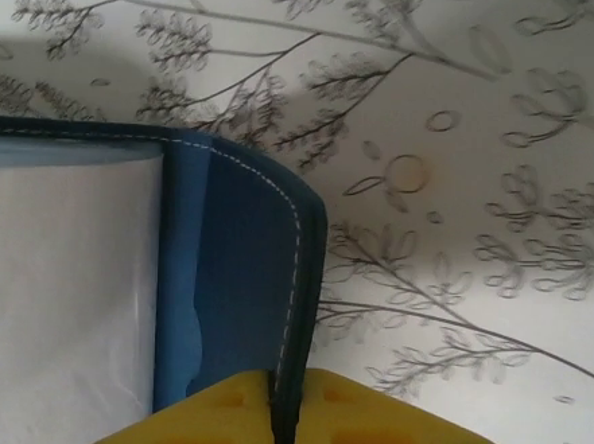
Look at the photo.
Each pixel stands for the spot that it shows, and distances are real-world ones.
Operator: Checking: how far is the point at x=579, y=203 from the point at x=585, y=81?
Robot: ~1.0 in.
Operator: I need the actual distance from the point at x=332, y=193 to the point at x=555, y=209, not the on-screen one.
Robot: ~1.9 in.
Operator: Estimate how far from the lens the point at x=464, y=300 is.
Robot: ~4.9 in.
